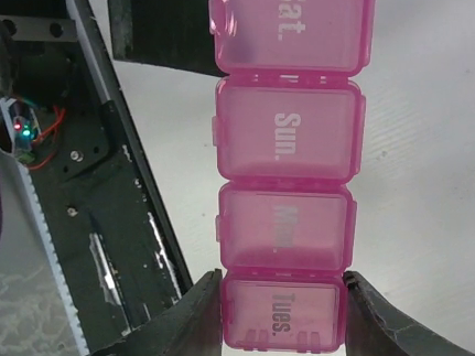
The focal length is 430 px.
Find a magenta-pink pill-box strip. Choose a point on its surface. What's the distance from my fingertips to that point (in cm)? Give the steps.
Where the fingertips would meet: pixel (285, 280), depth ≈ 14.9 cm
Magenta-pink pill-box strip: pixel (289, 25), depth ≈ 10.5 cm
Forward = object depth - fingertip depth = 10.5 - 14.9 = -4.4 cm
Right of the fingertips ≈ 0.1 cm
Down from the fingertips ≈ -6.7 cm
Distance = √(forward² + right² + down²) = √((-4.4)² + 0.1² + (-6.7)²) = 8.0 cm
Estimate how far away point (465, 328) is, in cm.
30.2
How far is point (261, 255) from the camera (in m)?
0.127
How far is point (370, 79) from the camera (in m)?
0.324
